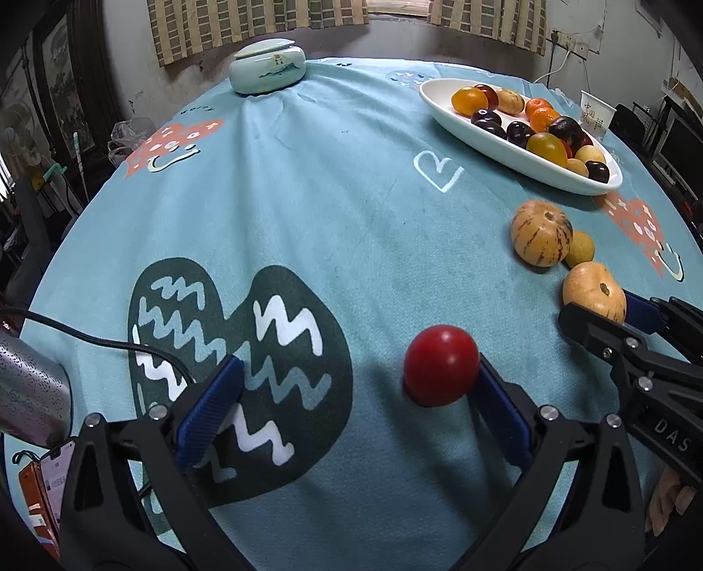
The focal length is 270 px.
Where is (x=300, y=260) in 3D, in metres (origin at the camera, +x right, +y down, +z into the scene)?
(-0.027, -0.010, 0.144)

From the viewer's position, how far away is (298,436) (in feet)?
0.305

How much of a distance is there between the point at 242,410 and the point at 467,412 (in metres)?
0.095

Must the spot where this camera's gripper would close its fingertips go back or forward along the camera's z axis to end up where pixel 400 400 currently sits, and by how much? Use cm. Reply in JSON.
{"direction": "back", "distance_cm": 2.9}

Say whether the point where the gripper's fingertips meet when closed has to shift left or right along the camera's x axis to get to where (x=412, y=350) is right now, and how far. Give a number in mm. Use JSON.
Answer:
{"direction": "right", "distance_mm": 23}

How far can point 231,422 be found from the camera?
9.5 centimetres

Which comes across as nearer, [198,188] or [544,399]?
[544,399]

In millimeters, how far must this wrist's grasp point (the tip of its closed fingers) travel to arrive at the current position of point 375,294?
30

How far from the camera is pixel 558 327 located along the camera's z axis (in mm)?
115

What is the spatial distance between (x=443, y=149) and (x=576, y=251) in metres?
0.140

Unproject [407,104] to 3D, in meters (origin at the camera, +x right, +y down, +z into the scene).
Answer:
(0.068, -0.211, 0.274)

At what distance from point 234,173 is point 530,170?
240 millimetres

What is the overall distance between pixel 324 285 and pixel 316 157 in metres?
0.125

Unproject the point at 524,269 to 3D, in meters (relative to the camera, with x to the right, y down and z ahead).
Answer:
(0.103, -0.006, 0.137)

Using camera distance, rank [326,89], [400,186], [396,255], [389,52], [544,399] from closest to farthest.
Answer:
[544,399] → [396,255] → [400,186] → [326,89] → [389,52]

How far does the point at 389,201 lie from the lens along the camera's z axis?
0.171 metres

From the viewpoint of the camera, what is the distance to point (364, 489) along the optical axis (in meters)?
0.080

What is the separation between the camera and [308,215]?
16.4cm

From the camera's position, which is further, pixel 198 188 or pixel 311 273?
pixel 198 188

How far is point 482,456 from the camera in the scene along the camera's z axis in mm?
84

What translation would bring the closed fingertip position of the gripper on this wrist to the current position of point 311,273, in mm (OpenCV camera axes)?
(-21, -37, 9)

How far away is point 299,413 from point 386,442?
0.120 ft

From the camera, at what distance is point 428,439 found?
9.1cm

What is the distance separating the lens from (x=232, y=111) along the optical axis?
30.4cm

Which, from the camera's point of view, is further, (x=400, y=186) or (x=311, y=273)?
(x=400, y=186)

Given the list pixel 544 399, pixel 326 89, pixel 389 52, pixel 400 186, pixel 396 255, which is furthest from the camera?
pixel 389 52
